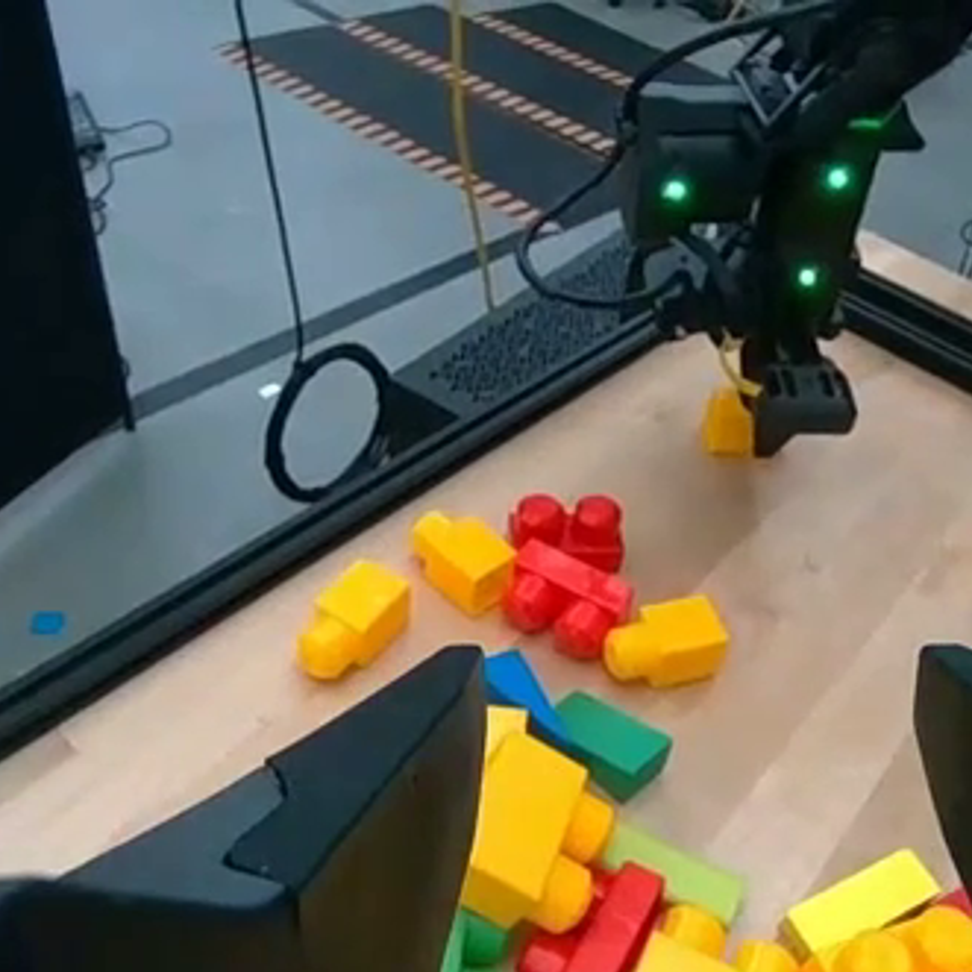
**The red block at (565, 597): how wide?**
3.8 cm

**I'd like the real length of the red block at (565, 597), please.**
5.8 cm

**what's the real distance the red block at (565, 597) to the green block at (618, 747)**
8.7 cm

